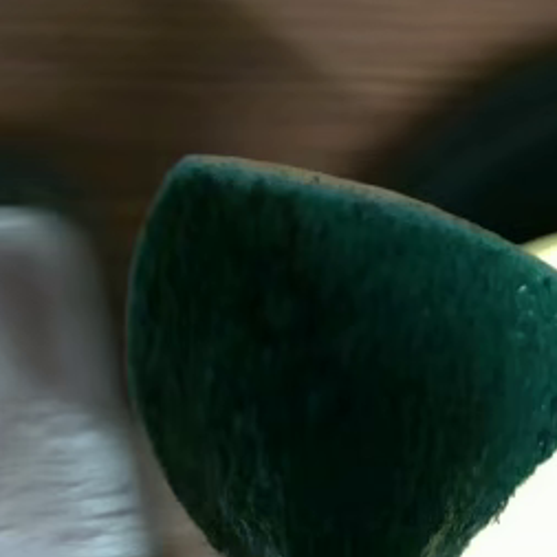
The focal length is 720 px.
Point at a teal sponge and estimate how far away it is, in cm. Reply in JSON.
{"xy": [340, 392], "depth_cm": 8.1}
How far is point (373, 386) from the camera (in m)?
0.081
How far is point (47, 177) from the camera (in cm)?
21.3
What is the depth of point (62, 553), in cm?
19.7
